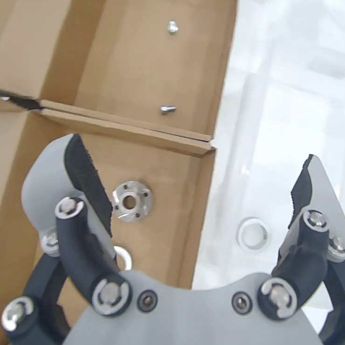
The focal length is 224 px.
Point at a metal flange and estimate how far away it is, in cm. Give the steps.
Position in the image: (133, 201)
Edge pixels: (130, 180), (134, 221)
Apparent span = √((134 - 130)² + (221 - 180)²) = 41 px
Actual span ≈ 5.6 cm
Depth = focal length × actual span / apparent span = 224 × 5.6 / 41 = 30.6 cm
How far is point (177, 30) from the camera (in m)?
0.350
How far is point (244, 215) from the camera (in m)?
0.326
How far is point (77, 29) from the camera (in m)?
0.298
